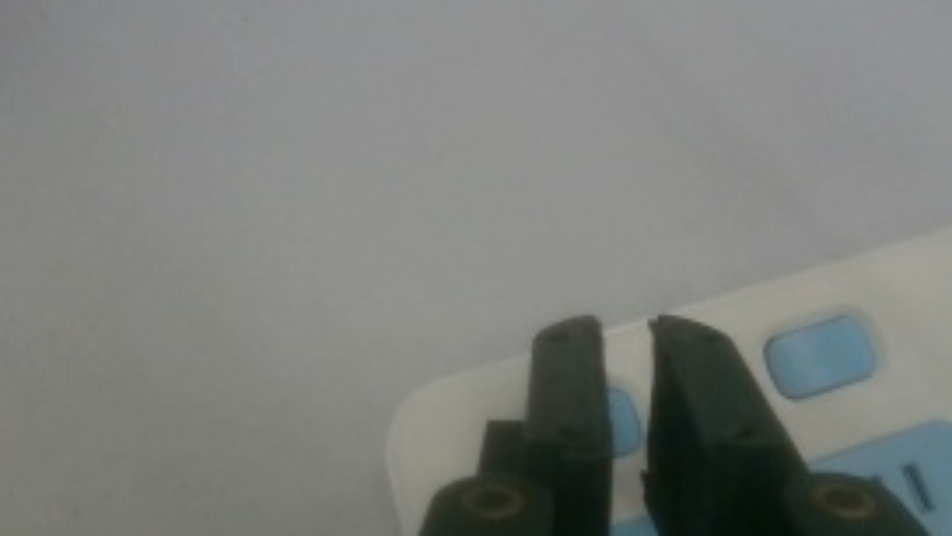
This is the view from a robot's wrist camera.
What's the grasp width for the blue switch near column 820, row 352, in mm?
12 mm.
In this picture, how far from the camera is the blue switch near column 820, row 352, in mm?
130 mm.
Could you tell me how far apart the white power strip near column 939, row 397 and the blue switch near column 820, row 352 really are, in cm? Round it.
2 cm.
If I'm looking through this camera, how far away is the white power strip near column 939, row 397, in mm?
128 mm.
